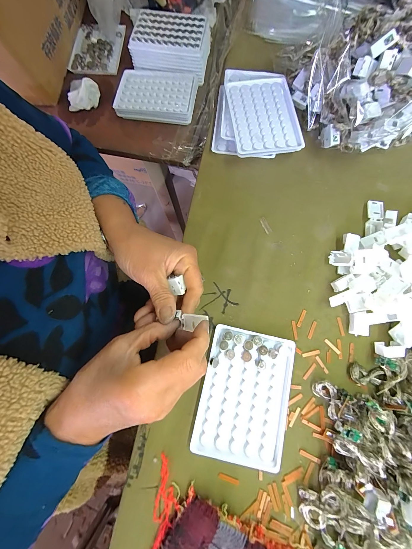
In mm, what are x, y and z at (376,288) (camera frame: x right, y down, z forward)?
(203, 15, 265)

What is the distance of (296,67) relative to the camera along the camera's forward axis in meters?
0.334

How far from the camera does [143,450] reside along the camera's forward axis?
267mm

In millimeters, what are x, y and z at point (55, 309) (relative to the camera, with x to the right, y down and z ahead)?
(-143, 31, 241)

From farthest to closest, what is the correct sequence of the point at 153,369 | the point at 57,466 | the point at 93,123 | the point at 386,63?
the point at 93,123
the point at 386,63
the point at 57,466
the point at 153,369

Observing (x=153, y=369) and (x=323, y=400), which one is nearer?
(x=153, y=369)

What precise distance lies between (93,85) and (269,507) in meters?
0.636

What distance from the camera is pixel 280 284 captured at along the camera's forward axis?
294 millimetres

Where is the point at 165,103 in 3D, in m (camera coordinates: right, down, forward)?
(-0.067, -0.291, 0.380)

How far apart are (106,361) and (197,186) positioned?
0.245m

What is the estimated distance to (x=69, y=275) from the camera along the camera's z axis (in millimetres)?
252

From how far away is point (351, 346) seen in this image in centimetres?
27.5

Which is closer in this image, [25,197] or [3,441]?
[3,441]

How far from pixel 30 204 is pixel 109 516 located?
1.110m

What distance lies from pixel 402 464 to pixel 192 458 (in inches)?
8.23

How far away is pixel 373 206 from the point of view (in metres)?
0.300

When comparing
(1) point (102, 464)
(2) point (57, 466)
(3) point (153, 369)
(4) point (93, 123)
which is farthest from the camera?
(4) point (93, 123)

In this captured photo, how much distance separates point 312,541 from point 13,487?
0.896 feet

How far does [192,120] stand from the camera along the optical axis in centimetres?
39.6

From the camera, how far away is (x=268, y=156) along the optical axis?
322mm

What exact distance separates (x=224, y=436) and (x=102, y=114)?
52.2 cm

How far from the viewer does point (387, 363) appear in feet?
0.823

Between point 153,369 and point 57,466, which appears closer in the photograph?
point 153,369
